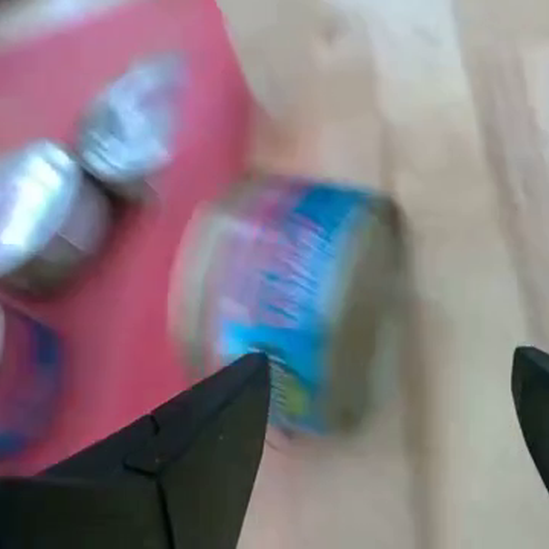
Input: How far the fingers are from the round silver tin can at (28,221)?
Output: 21.5cm
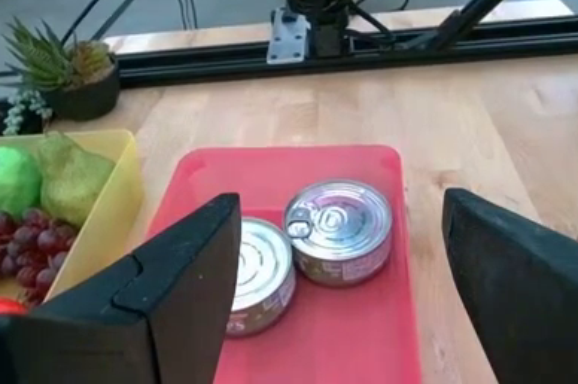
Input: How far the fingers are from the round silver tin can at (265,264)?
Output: 25.6cm
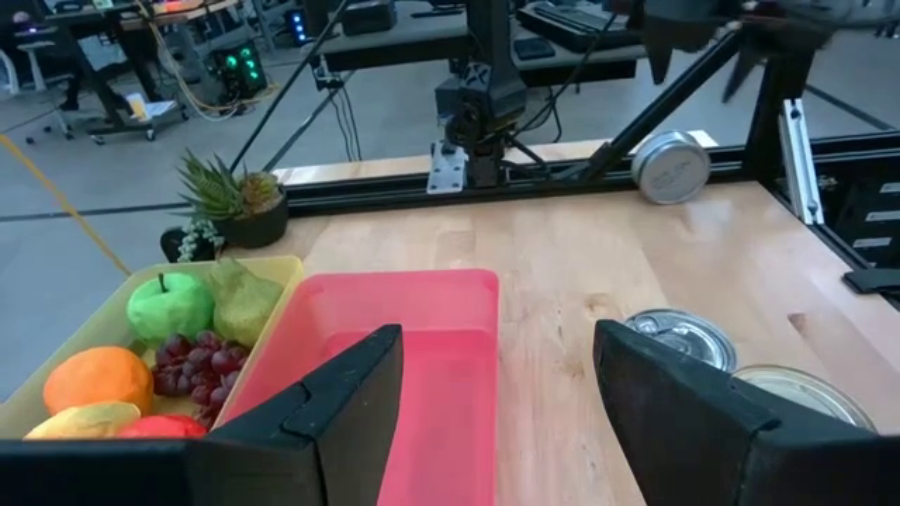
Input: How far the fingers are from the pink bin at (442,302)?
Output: 32.9cm
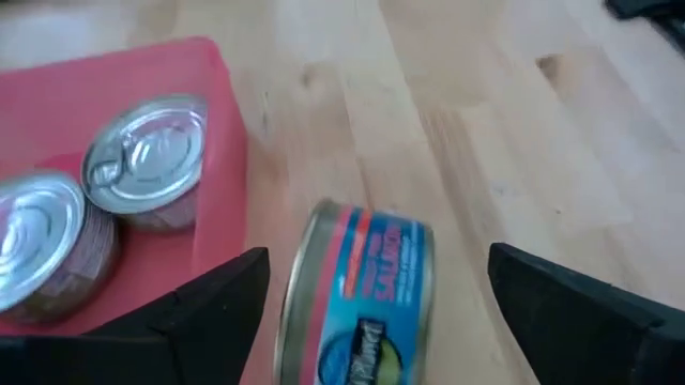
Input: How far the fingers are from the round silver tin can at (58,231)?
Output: 17.9cm
